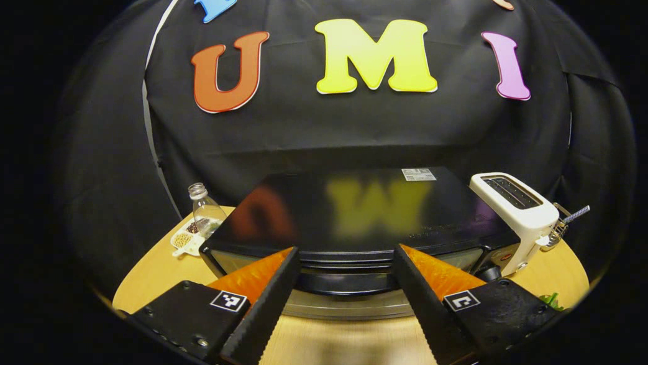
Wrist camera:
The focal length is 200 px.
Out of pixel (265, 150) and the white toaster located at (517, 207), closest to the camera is the white toaster located at (517, 207).
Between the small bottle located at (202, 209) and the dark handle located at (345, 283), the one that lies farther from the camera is the small bottle.
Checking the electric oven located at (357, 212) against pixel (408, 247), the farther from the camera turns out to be the electric oven located at (357, 212).
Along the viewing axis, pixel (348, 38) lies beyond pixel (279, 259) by 0.279 m.
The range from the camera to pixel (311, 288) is 0.134 m.
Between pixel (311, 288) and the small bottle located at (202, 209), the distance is 0.226 m.
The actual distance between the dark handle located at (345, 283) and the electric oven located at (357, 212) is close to 0.084 m.
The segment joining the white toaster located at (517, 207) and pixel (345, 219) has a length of 0.260 m.
